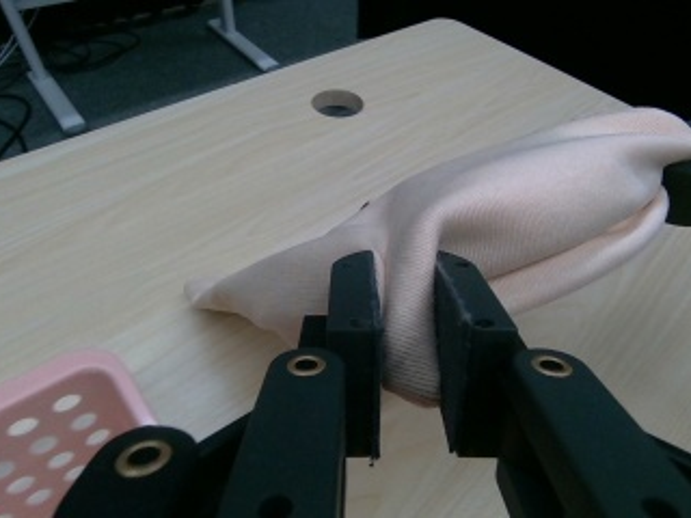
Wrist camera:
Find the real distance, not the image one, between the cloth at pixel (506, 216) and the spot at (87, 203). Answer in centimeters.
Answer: Somewhere around 33 cm.
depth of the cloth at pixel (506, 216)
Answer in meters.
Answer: It's roughly 0.11 m from the lens.
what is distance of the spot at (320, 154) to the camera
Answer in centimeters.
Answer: It's about 40 cm away.
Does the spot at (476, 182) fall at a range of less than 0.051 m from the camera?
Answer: No
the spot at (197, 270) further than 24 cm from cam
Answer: Yes
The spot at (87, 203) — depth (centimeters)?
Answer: Its depth is about 35 cm.
